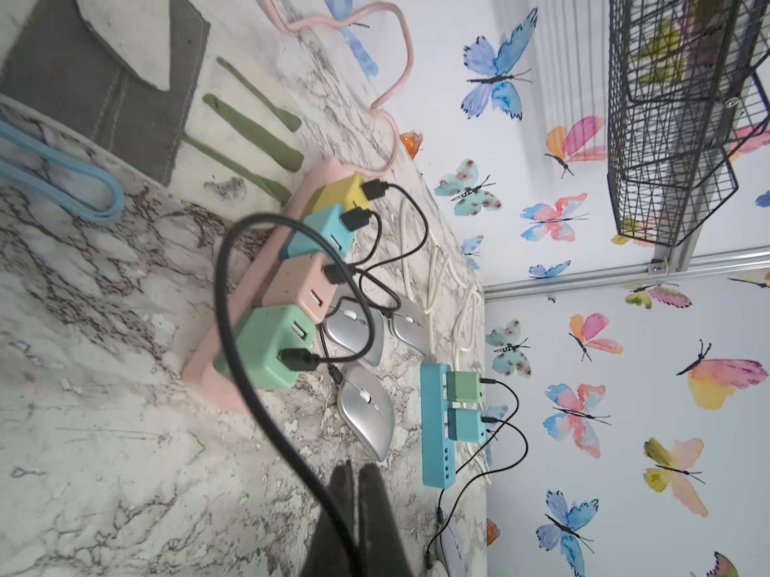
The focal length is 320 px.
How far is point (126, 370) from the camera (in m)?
0.174
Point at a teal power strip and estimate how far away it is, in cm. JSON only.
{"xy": [437, 445], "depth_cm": 45.4}
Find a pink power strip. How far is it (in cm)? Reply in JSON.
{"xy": [203, 379], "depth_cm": 18.1}
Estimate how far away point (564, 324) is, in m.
0.816
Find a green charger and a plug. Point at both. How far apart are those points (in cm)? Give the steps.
Green charger: pixel (271, 329), depth ≈ 17.3 cm
Plug: pixel (300, 359), depth ≈ 16.3 cm
Difference across the image ≈ 2.1 cm
Depth difference = 17.3 - 16.3 = 1.0 cm
Distance = sqrt(difference across the image^2 + depth difference^2) = sqrt(2.1^2 + 1.0^2) = 2.3 cm
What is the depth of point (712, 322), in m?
0.666
